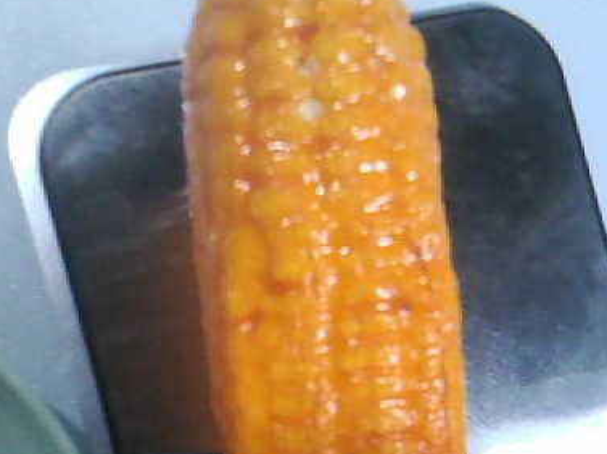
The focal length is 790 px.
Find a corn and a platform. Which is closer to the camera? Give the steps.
Corn: pixel (330, 345), depth ≈ 9.5 cm
Platform: pixel (532, 311), depth ≈ 20.6 cm
Depths: 9.5 < 20.6
Closer: corn
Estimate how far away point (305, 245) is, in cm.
9.5
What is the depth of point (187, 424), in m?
0.18
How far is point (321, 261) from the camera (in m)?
0.10
